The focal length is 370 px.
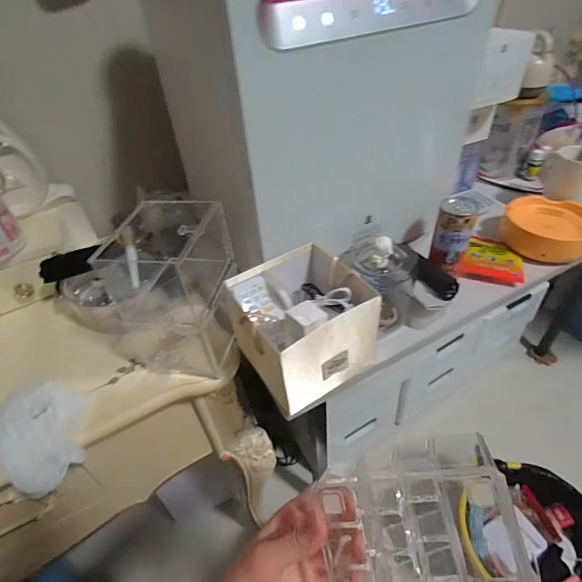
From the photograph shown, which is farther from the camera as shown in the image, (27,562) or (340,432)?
(340,432)

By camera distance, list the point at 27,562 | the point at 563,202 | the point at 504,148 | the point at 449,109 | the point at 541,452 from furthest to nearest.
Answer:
the point at 541,452 → the point at 504,148 → the point at 563,202 → the point at 27,562 → the point at 449,109

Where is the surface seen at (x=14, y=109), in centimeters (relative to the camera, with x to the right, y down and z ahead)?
(-46.0, -30.3, 60.8)

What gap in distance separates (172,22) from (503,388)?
1.347 m

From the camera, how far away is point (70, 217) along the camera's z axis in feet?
2.321

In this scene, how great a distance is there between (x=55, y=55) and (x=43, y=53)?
17 mm

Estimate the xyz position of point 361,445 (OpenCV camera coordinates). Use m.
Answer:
(0.191, 0.417, 1.017)

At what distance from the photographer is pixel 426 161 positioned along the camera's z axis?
52.7cm

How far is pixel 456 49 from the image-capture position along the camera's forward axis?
0.445m

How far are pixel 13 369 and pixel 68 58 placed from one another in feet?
1.718

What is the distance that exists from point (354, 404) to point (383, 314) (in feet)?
1.704

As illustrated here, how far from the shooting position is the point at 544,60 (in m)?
0.685

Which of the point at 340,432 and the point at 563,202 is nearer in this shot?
the point at 563,202

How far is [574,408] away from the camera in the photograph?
1.230 m

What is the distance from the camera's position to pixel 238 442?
62.8cm

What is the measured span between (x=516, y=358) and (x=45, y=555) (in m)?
1.358

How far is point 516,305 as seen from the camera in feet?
3.633

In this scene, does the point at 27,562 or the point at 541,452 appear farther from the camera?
the point at 541,452

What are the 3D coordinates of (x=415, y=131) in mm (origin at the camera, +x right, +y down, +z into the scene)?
(167, -215, 500)

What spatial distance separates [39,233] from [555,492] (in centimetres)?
111.6

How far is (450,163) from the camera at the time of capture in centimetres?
54.4

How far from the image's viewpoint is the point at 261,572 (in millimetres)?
264

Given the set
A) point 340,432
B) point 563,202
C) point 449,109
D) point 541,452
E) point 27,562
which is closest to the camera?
point 449,109
